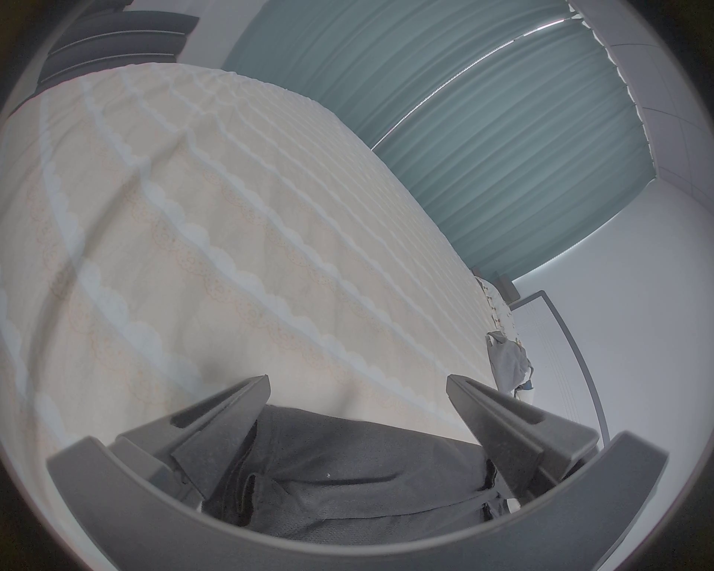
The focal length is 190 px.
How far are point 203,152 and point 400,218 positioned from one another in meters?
0.48

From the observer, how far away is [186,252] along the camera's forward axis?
0.11 m

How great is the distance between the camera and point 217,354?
9.8 cm

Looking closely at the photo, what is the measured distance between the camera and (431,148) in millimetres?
1144

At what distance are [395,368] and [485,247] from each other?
174.3 cm

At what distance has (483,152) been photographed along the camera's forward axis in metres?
1.05

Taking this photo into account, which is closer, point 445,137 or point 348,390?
point 348,390

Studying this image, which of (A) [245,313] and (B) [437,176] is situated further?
(B) [437,176]

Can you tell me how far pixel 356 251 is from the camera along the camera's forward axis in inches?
10.47

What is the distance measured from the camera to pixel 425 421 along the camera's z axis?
0.20 m

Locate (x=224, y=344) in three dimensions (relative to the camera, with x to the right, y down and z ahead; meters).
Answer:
(-0.083, 0.037, 0.104)

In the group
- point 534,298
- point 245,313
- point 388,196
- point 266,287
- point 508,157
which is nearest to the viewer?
point 245,313

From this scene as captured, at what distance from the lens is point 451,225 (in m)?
1.46

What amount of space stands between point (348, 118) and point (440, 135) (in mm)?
670

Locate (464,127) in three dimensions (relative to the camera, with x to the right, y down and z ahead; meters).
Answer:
(0.748, -1.099, 0.986)

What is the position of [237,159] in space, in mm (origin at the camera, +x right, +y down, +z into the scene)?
(-141, -150, 181)

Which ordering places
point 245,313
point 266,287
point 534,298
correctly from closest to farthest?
point 245,313, point 266,287, point 534,298

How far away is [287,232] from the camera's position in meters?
0.19

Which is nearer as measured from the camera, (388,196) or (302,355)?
(302,355)

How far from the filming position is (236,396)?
66 mm

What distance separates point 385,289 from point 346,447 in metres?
0.20

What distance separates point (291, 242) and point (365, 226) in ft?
0.56

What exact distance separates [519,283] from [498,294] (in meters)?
0.61
